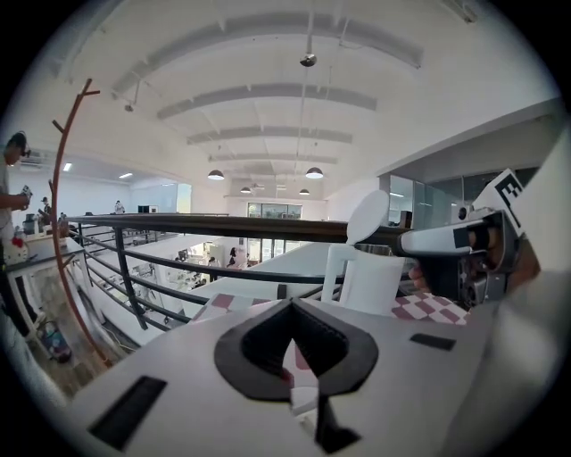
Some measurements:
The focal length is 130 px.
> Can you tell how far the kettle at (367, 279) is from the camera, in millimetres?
254
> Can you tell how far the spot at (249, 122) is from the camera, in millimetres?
3239
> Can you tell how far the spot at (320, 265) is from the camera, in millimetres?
2044
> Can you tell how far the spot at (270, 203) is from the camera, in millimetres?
6393
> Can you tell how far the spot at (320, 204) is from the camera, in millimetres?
6140
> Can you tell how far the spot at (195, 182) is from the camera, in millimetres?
4495
